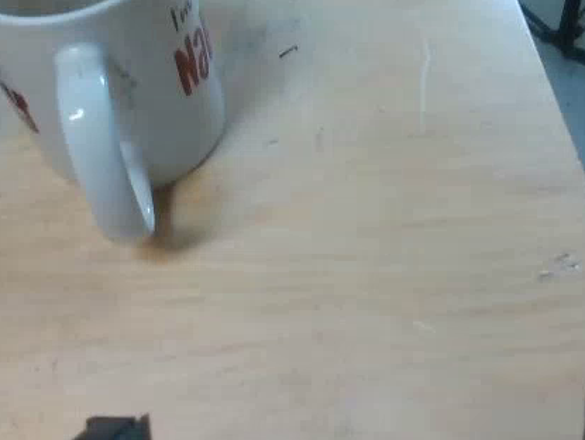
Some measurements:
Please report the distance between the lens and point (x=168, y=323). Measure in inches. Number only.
13
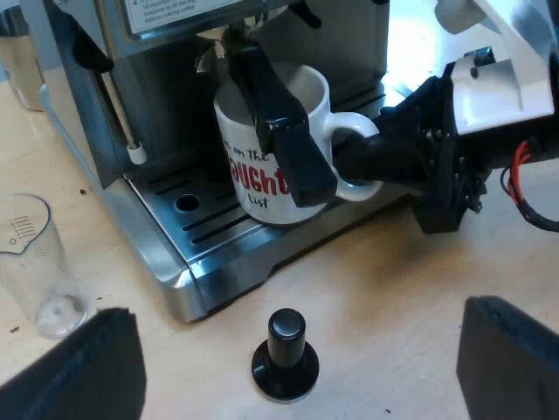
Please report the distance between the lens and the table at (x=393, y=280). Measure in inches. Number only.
18
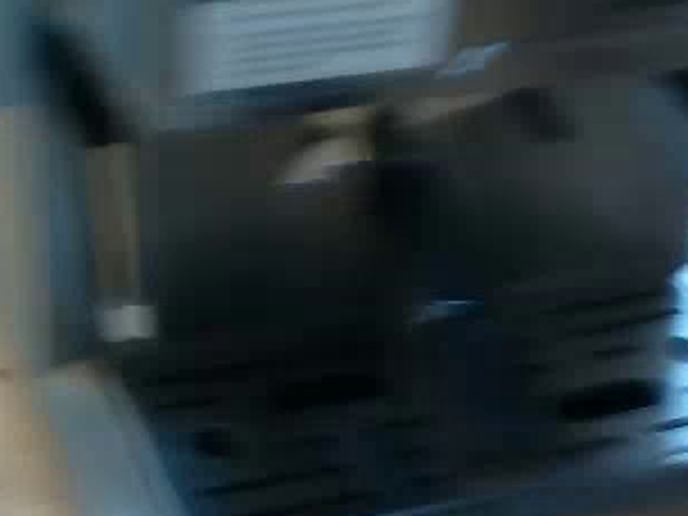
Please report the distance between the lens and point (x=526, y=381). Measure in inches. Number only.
22
